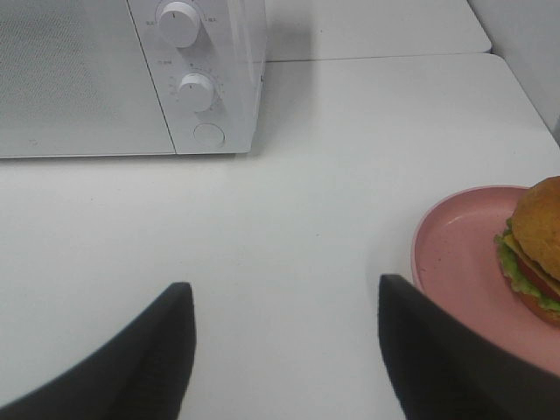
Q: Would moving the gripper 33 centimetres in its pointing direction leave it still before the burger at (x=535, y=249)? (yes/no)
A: No
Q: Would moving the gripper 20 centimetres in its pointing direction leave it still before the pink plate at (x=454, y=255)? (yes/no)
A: Yes
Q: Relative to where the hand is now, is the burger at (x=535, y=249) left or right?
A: right
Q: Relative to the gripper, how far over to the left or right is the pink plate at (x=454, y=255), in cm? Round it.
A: 17 to the right
